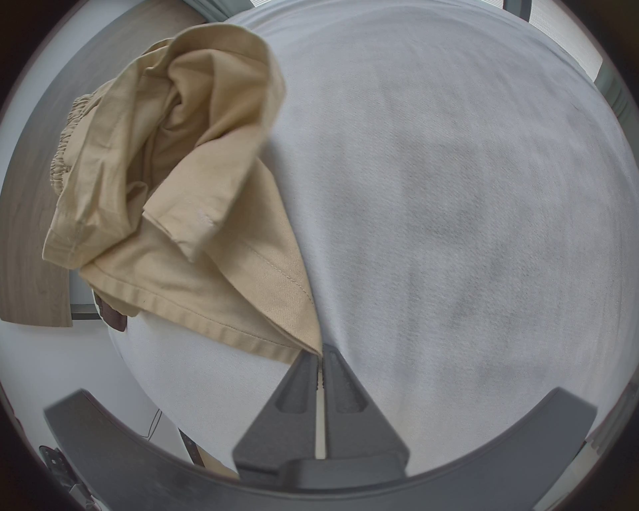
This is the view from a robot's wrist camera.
**Question:** How far away from the viewer does the spot at column 326, row 171 sit, in metres?
**Answer:** Approx. 0.09 m.

**Question:** At what distance from the camera does the spot at column 435, row 312 appear, in metres?
**Answer:** Approx. 0.07 m.

**Question:** From the camera's point of view, is the spot at column 391, row 148 more than 0.2 m away? Reply YES or NO.
**Answer:** NO.

**Question:** How far is the spot at column 302, row 202 away from the spot at column 326, row 171, in metres?
**Answer:** Approx. 0.02 m.

